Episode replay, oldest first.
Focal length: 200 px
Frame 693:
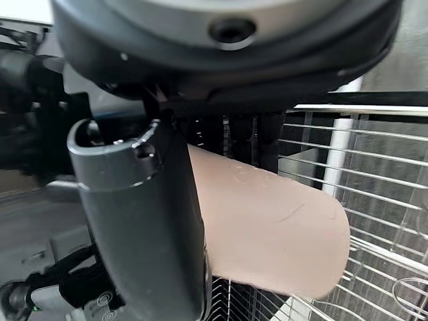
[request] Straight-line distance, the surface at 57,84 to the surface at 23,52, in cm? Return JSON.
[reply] {"estimate_cm": 2}
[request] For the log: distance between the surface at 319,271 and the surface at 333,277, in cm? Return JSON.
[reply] {"estimate_cm": 1}
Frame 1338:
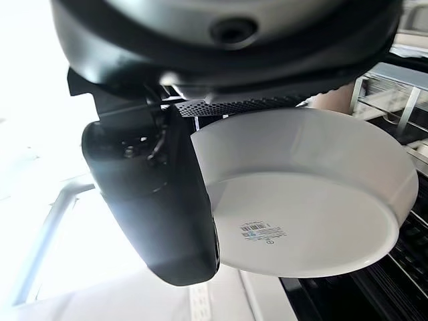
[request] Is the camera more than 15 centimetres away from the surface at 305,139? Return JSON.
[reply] {"estimate": false}
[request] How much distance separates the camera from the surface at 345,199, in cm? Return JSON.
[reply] {"estimate_cm": 11}
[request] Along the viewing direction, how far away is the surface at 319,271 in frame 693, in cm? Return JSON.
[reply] {"estimate_cm": 12}
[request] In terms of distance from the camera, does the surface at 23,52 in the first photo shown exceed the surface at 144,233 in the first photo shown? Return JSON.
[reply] {"estimate": true}
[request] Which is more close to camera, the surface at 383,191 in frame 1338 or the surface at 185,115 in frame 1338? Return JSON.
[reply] {"estimate": "surface at 383,191 in frame 1338"}
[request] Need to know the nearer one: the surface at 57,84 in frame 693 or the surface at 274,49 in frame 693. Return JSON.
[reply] {"estimate": "surface at 274,49 in frame 693"}
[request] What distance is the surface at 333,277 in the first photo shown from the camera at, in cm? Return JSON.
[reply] {"estimate_cm": 12}
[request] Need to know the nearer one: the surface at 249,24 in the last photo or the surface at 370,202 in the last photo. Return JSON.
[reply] {"estimate": "surface at 249,24 in the last photo"}
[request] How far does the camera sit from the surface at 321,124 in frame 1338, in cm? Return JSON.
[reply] {"estimate_cm": 10}
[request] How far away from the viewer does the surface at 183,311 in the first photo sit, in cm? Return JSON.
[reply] {"estimate_cm": 7}
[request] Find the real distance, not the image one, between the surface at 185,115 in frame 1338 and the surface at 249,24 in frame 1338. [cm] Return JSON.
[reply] {"estimate_cm": 10}
